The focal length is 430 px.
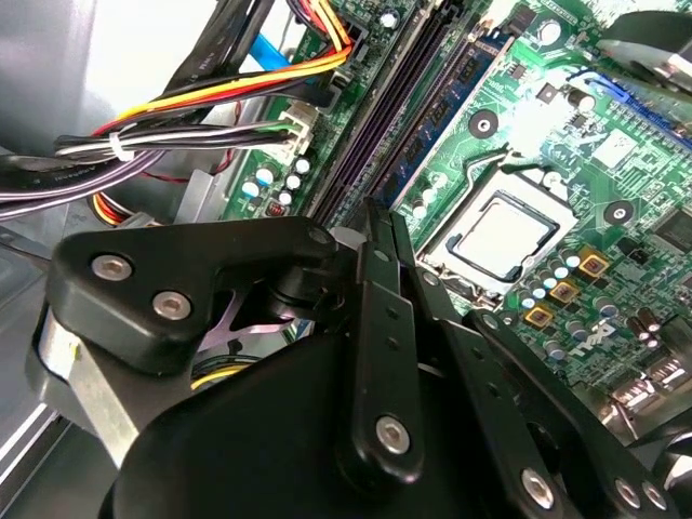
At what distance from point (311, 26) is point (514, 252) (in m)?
0.131

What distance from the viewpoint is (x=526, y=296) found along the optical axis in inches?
8.28

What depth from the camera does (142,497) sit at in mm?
49

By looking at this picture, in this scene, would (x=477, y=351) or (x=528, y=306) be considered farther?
(x=528, y=306)

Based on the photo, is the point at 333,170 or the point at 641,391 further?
the point at 641,391

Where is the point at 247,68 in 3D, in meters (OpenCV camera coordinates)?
(-0.032, -0.061, 0.138)

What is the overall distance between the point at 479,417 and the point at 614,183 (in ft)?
0.498

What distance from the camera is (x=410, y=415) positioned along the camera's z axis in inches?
2.76

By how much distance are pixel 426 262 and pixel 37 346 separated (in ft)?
0.529

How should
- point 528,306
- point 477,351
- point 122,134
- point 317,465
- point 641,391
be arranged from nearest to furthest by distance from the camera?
point 317,465 → point 477,351 → point 122,134 → point 528,306 → point 641,391

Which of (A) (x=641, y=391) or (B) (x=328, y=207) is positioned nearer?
(B) (x=328, y=207)

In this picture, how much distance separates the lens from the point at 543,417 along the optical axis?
0.101 m

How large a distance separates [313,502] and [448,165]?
0.156 m

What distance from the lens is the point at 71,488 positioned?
202 millimetres

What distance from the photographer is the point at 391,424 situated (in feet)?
0.220

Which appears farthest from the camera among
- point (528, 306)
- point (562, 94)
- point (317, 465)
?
point (528, 306)

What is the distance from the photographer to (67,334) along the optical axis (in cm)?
7.5

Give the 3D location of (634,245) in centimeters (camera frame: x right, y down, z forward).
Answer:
(13.2, -0.5, 19.3)

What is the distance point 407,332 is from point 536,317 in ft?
0.492

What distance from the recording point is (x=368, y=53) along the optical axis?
16.4cm

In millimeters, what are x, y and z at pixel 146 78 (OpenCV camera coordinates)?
(-92, -82, 197)

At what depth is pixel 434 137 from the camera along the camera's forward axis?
0.179m

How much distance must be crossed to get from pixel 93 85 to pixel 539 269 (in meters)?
0.231
